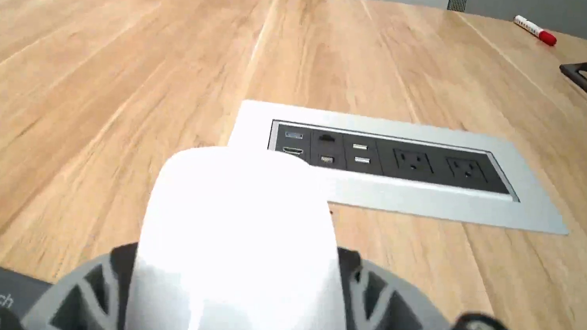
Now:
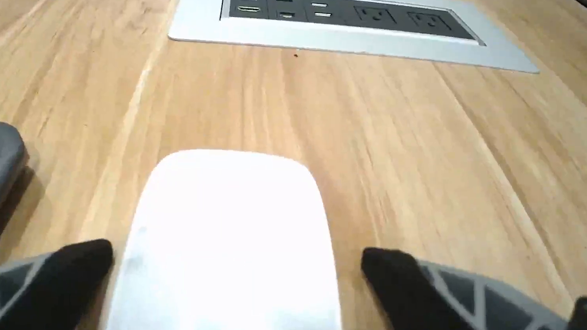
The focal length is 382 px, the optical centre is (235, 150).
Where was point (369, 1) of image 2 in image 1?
[409, 142]
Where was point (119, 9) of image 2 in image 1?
[175, 142]
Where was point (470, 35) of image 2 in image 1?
[505, 187]
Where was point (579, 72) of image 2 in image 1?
out of view
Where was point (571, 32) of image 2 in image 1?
out of view
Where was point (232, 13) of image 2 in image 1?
[277, 150]
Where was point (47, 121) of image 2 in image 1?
hidden
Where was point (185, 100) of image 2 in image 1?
hidden
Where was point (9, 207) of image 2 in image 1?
out of view
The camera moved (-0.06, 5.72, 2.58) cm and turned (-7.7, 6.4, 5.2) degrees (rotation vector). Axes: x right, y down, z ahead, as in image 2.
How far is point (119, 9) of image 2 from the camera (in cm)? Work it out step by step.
Same point in image 1: (175, 142)
Lens distortion: small
With the camera's turn undone = (175, 142) rotated by (7.7, -6.4, -5.2) degrees = (126, 97)
Parallax in y = 97 − 9 = 88 px
Pixels from centre = 97 − 150 = -53 px
Depth = (focal length × move down − pixels from centre × move ahead) ÷ parallax = (382 × 5.72 − (-53) × 2.58) ÷ 88 = (2185.04 − (-136.74)) ÷ 88 = 2321.78 ÷ 88 = 26.4 cm
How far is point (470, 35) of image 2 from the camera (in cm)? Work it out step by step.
Same point in image 1: (505, 187)
Lens distortion: too large to triangulate
Depth ≈ 26.5 cm
